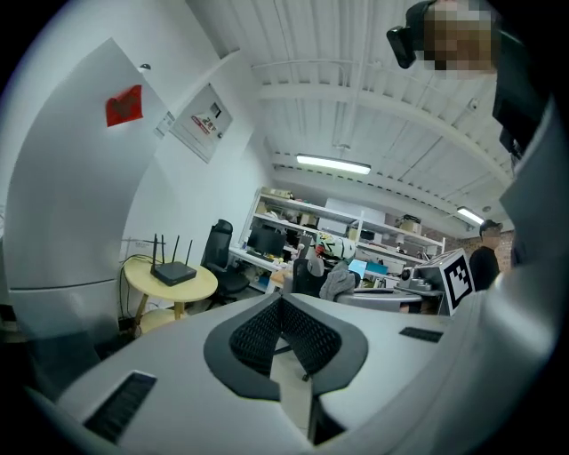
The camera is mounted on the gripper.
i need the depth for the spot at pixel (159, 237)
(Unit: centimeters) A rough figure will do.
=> around 84 cm
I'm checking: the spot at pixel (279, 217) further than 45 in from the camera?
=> yes
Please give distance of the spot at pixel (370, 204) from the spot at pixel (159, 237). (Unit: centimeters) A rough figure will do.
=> around 379 cm
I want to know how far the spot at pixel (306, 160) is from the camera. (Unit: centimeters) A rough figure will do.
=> around 207 cm
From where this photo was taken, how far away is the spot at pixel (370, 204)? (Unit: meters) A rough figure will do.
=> around 2.90 m
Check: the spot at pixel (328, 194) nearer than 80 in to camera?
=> no
